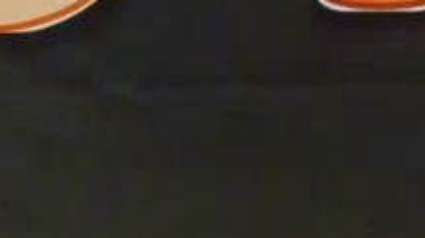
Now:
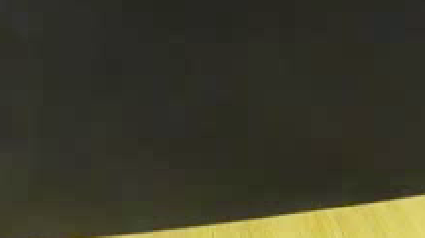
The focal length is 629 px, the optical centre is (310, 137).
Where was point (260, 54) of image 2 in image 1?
[305, 173]
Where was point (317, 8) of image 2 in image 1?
[364, 133]
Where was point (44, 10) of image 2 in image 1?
[96, 116]
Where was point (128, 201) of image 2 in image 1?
out of view
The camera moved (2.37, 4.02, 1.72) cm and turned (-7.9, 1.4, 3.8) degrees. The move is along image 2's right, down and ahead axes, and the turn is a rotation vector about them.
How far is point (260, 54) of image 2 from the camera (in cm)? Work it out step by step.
Same point in image 1: (305, 173)
Lens distortion: too large to triangulate
Depth ≈ 51.5 cm
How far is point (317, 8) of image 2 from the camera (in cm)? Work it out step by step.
Same point in image 1: (364, 133)
Lens distortion: too large to triangulate
Depth ≈ 50.2 cm
